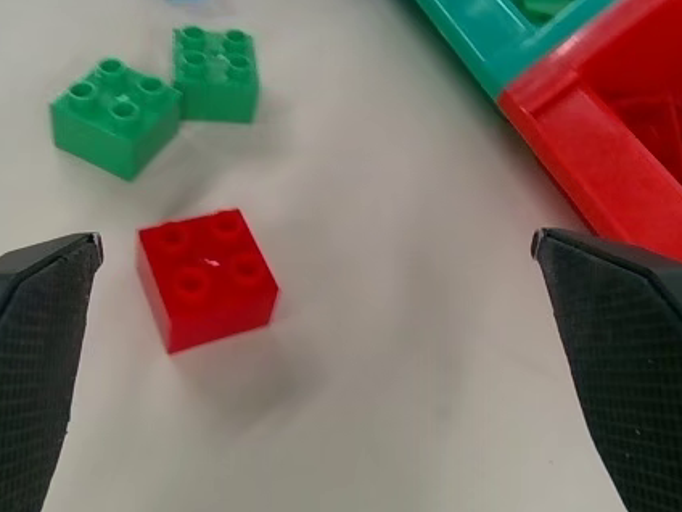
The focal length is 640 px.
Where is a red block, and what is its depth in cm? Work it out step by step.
Location: (206, 279)
Endpoints: (189, 218), (225, 337)
Size in the image = √((225 - 189)² + (337 - 218)²) = 124 px
Real size ≈ 3.5 cm
Depth = focal length · real size / size in the image = 640 · 3.5 / 124 = 18.1 cm
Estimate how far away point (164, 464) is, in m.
0.157
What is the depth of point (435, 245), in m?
0.220
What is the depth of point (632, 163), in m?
0.211
